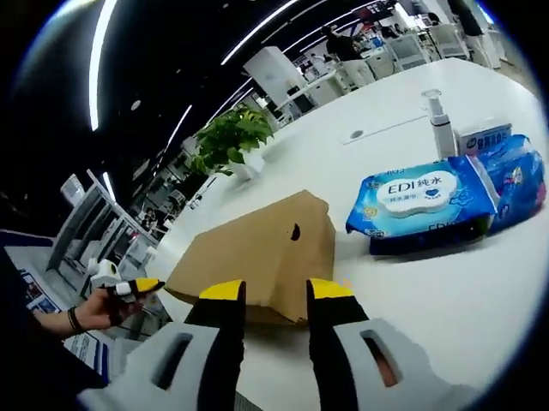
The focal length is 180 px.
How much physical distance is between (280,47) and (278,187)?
6.296m

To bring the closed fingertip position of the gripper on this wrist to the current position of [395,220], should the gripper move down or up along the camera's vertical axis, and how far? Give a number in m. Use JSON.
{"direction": "up", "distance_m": 0.036}

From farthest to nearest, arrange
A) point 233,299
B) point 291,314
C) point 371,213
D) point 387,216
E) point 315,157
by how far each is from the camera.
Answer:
point 315,157
point 371,213
point 387,216
point 291,314
point 233,299

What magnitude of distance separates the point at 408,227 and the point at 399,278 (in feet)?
0.194

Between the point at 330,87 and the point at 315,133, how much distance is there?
8.173ft

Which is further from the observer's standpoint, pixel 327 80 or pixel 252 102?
pixel 252 102

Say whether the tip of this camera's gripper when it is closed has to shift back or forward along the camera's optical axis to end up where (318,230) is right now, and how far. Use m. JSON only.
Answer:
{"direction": "forward", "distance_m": 0.082}

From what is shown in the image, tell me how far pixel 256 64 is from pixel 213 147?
5309mm

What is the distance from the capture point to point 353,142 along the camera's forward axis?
417mm

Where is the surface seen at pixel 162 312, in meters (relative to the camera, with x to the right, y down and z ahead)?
(-1.205, 1.182, 1.388)

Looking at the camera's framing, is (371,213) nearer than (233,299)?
No

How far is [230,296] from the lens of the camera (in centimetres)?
8.6

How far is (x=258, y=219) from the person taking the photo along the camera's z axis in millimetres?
232

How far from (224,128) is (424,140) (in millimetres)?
612

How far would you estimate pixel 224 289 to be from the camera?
9.2cm

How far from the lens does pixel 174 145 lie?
5284mm

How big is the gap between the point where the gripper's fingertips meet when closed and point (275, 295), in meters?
0.028

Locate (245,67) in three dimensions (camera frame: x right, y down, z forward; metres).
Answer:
(-0.900, -4.125, 4.358)

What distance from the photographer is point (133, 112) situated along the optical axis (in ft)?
7.594

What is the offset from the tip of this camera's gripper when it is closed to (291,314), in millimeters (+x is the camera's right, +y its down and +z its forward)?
(3, 46, 12)

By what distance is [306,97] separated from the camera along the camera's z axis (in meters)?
4.052

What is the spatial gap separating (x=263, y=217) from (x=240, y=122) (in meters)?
0.504

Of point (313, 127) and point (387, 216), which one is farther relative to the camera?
point (313, 127)

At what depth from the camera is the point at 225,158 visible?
658 mm

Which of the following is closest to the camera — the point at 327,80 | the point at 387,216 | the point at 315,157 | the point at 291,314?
the point at 291,314

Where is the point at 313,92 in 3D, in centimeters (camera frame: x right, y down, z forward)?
(64.2, -183.4, 259.7)

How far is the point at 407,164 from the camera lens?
24.6 centimetres
